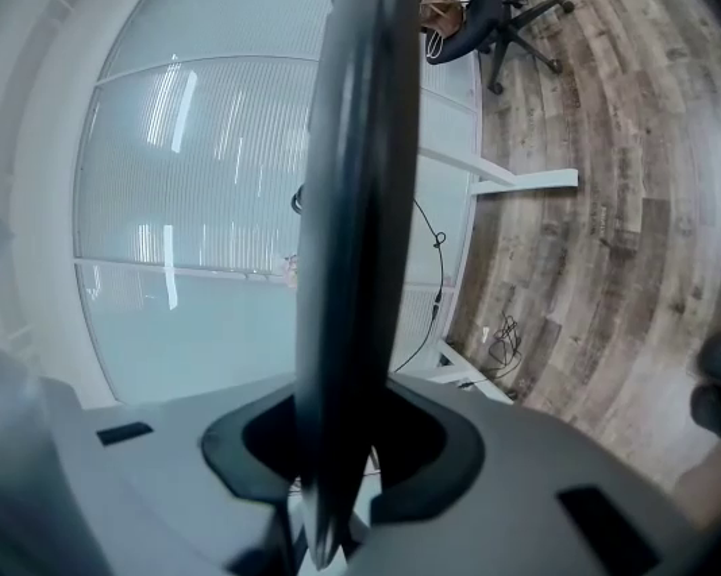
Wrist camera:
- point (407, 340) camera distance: 1084 mm
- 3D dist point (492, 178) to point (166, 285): 1410 mm
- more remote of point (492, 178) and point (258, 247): point (258, 247)
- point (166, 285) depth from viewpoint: 689 mm
